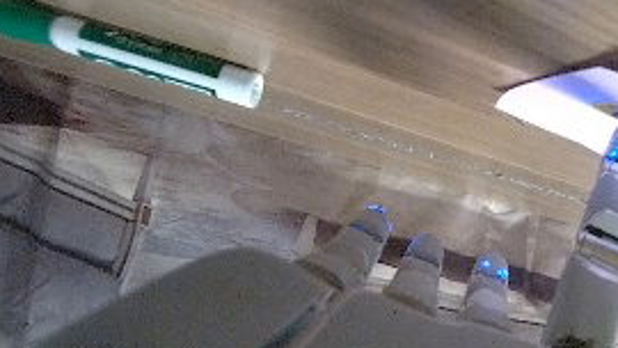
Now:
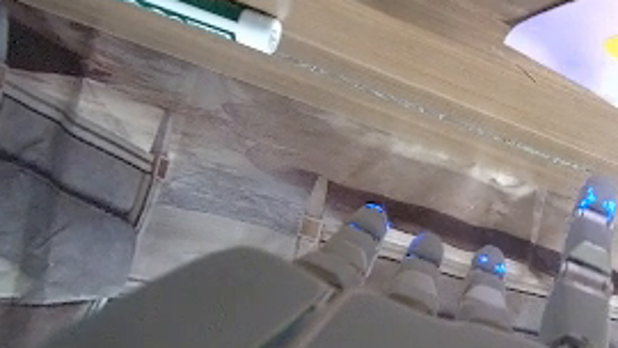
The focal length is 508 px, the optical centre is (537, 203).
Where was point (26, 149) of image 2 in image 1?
[3, 204]
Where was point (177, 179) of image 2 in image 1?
[161, 226]
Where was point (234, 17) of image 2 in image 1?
[214, 73]
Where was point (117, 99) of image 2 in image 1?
[97, 148]
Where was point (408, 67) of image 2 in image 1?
[396, 114]
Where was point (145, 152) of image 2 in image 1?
[127, 200]
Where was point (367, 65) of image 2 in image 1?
[353, 111]
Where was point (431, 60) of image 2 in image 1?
[419, 109]
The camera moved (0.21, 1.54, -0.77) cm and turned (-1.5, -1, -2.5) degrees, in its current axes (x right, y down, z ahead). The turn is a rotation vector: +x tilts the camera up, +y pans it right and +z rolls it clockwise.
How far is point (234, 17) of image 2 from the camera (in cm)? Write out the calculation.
In image 1: (214, 73)
Lens distortion: small, but non-square pixels can throw off triangulation
Estimated depth: about 26.8 cm
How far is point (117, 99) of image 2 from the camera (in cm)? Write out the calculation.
In image 1: (97, 148)
Lens distortion: small, but non-square pixels can throw off triangulation
Estimated depth: about 56.2 cm
